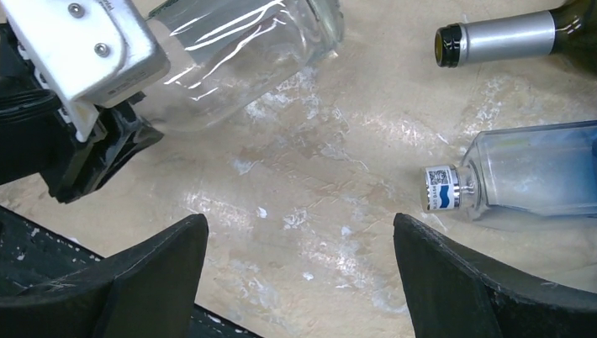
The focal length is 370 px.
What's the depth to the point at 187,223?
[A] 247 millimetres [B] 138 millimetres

[B]

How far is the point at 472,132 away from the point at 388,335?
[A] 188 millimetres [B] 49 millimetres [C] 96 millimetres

[A]

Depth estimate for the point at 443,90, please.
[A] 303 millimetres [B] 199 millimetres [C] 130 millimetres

[A]

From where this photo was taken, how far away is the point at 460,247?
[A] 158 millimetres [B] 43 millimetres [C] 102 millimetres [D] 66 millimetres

[C]

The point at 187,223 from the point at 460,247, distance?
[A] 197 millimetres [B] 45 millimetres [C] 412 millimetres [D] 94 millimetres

[D]

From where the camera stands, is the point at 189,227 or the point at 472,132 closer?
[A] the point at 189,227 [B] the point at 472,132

[A]

